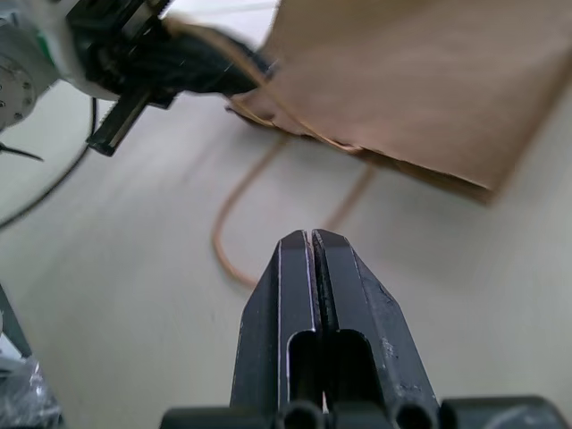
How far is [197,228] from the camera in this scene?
0.219 metres

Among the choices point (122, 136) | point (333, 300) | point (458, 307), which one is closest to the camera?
point (333, 300)

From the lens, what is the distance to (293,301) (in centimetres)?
6.7

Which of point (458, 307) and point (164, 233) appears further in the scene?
point (164, 233)

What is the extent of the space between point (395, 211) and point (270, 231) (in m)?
0.066

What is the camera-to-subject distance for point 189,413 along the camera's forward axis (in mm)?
51

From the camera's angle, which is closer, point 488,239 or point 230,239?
point 488,239

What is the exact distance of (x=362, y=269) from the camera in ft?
0.251

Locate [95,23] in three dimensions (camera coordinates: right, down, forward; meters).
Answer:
(-0.088, -0.090, 0.165)

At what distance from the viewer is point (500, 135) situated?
14.5cm

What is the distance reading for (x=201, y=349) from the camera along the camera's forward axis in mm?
169

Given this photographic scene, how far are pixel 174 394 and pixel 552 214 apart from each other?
176 mm

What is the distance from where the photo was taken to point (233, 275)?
7.30 inches

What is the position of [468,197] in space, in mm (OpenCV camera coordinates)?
(81, -8, 153)

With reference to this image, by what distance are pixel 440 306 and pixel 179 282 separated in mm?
135

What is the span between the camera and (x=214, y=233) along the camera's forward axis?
0.687 ft

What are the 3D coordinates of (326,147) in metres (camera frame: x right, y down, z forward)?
(0.027, -0.040, 0.209)

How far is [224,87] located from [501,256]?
156 mm

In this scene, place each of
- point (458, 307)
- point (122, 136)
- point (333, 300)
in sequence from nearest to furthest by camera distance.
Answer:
1. point (333, 300)
2. point (458, 307)
3. point (122, 136)

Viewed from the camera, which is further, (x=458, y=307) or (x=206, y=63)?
(x=206, y=63)

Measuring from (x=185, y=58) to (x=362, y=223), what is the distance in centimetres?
12.7

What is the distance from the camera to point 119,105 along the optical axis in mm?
184

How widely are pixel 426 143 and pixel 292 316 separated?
5.06 inches
